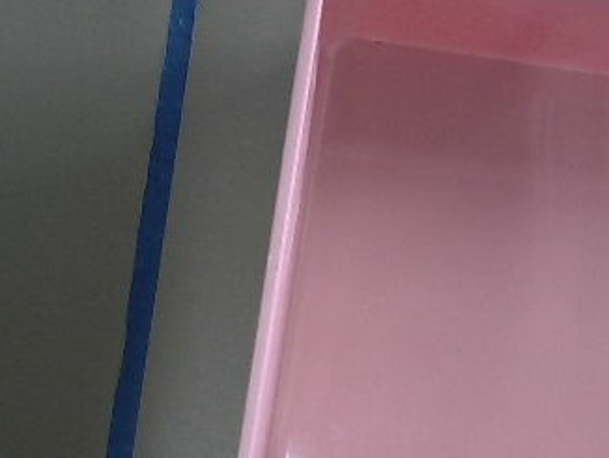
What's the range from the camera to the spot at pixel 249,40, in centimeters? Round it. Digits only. 33
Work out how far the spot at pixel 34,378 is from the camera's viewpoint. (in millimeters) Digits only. 334
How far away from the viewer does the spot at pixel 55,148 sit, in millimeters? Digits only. 327
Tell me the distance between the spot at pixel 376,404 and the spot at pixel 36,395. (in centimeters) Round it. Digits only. 13
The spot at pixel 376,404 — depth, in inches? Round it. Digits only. 13
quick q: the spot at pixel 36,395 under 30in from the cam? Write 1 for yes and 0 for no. 1
